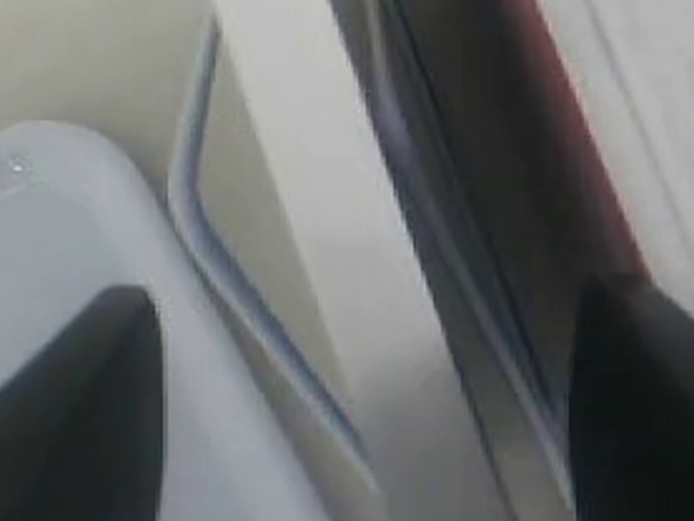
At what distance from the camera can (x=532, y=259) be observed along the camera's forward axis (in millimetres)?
302

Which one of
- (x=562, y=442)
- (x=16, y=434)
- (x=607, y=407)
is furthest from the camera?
(x=562, y=442)

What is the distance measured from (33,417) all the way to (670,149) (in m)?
0.07

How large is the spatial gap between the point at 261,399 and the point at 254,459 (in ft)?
0.05

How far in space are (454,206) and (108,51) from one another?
0.11m

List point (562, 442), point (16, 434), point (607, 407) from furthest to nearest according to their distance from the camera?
1. point (562, 442)
2. point (607, 407)
3. point (16, 434)

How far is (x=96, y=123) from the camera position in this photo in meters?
0.34

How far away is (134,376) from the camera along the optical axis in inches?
4.18

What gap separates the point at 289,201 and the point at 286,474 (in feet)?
0.71

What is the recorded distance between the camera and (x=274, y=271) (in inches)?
13.24

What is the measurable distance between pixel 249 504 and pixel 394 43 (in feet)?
0.42

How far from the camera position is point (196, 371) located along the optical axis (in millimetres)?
337

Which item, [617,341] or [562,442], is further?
[562,442]

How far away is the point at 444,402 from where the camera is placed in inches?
4.84

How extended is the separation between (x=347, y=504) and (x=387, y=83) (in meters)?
0.11

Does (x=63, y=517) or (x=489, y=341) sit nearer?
(x=63, y=517)

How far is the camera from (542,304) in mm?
306

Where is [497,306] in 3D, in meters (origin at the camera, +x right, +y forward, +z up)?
(0.039, 0.321, -0.012)

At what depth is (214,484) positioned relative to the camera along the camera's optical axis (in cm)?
33.5

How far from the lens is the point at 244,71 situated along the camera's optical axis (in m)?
0.13

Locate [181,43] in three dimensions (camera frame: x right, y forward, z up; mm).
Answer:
(-47, 343, 61)

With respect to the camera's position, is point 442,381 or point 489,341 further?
point 489,341

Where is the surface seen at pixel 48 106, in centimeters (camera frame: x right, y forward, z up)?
(-8.4, 34.7, 4.3)
